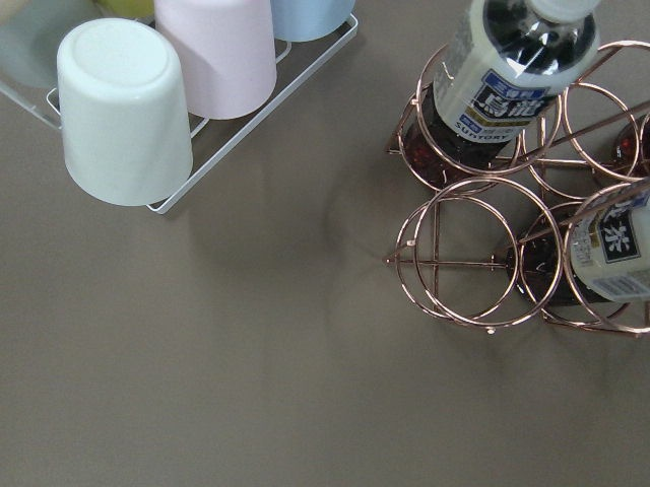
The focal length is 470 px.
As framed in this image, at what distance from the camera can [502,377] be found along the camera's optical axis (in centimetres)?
37.2

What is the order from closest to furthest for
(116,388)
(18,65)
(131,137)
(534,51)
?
(534,51)
(131,137)
(18,65)
(116,388)

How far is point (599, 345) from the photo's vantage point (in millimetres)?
378

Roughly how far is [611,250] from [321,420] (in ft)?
0.765

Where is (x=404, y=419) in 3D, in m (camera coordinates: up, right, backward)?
(-0.135, 0.061, -0.367)

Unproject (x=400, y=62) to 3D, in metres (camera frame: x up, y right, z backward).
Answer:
(0.155, 0.063, -0.398)

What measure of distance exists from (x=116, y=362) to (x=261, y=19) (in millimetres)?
270

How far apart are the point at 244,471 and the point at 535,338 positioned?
25.0cm

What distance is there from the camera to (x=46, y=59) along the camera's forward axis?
0.947 ft

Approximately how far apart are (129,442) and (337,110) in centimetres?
30.9

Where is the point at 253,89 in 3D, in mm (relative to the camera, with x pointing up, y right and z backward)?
(100, -46, -301)

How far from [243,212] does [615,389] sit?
329 millimetres

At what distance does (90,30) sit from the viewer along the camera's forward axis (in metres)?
0.232

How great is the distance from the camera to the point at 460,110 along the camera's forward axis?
26.9cm

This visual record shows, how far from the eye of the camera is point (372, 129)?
1.284ft

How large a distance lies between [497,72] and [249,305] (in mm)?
242

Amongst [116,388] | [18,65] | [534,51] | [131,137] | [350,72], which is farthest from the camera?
[350,72]

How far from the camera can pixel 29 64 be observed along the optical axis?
28.8 cm

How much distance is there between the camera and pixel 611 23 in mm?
407

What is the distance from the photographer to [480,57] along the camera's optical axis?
228 millimetres

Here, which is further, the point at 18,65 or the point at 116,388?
the point at 116,388

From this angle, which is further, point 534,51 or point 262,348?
point 262,348

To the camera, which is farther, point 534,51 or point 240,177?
point 240,177
